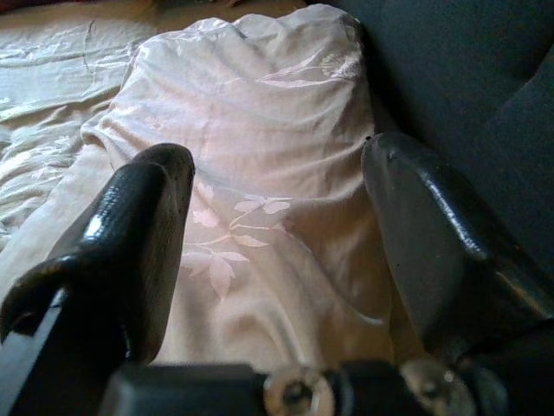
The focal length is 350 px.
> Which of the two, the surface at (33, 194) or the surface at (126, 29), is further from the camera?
the surface at (126, 29)
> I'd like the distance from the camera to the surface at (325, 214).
28.2cm
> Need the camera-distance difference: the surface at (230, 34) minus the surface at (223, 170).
18.4cm
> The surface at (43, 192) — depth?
53.0cm
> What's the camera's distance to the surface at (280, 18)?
54.9cm
